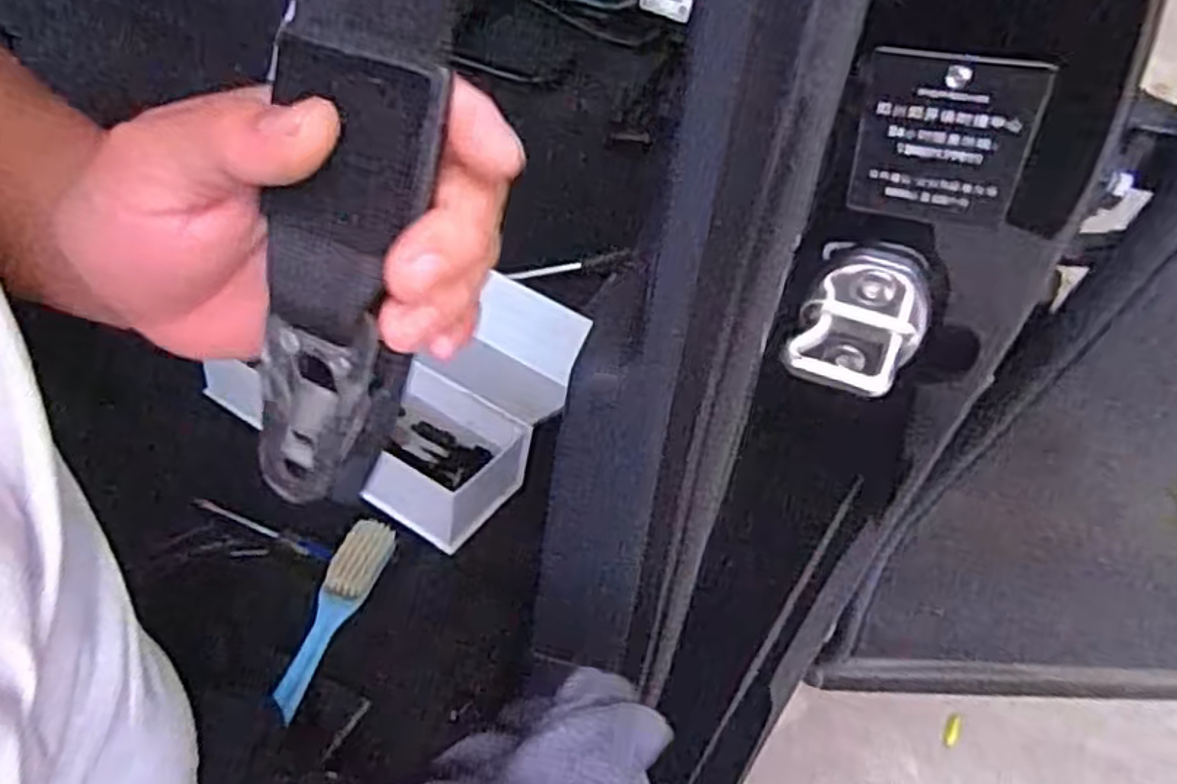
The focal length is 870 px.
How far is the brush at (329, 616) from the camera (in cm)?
70.6
